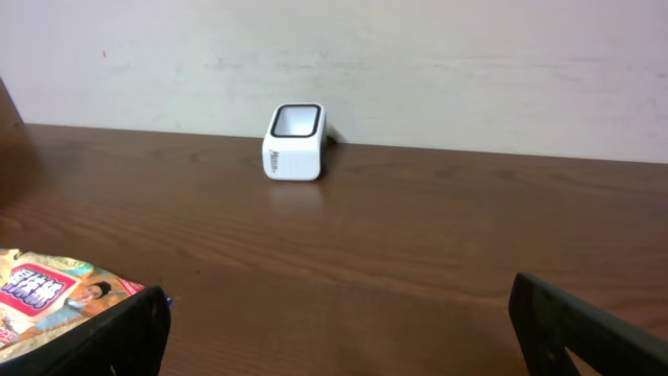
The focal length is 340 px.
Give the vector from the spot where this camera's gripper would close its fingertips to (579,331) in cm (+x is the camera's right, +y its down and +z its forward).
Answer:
(5.1, -0.5, -2.6)

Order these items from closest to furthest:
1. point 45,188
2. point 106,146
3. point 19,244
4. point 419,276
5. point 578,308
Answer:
point 578,308 < point 419,276 < point 19,244 < point 45,188 < point 106,146

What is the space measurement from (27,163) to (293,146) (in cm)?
54.1

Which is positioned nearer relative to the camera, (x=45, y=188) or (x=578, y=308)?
(x=578, y=308)

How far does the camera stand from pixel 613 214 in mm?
402

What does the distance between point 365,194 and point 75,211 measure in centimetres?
41.0

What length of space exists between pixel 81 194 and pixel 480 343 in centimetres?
57.1

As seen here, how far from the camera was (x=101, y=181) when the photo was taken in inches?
21.70

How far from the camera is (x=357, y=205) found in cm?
45.0

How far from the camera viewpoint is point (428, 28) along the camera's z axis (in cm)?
50.4

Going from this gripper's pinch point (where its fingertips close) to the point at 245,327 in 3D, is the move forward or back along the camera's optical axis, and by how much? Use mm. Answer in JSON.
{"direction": "forward", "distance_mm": 198}

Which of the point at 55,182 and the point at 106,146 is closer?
the point at 55,182

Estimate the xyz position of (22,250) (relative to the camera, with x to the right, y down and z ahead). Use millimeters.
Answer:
(-371, 76, 403)

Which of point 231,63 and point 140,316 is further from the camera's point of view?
point 231,63

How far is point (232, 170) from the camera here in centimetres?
56.0

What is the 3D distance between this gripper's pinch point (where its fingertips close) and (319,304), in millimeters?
228

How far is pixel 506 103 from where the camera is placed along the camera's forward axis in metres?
0.524

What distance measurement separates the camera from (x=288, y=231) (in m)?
0.410

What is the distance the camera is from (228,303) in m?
0.317

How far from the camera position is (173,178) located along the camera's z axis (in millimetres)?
549

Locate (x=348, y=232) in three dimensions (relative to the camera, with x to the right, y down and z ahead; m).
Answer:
(0.020, 0.054, 0.401)

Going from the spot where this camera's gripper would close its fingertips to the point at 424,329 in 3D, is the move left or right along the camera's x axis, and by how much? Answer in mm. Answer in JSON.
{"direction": "right", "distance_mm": 78}

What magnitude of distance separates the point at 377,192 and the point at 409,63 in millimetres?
221

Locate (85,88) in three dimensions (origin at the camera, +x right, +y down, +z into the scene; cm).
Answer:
(-54.7, -21.8, 74.5)

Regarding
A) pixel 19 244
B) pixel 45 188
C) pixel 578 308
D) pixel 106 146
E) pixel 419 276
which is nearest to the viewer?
pixel 578 308

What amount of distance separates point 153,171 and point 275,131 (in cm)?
23.2

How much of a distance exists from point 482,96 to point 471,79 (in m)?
0.033
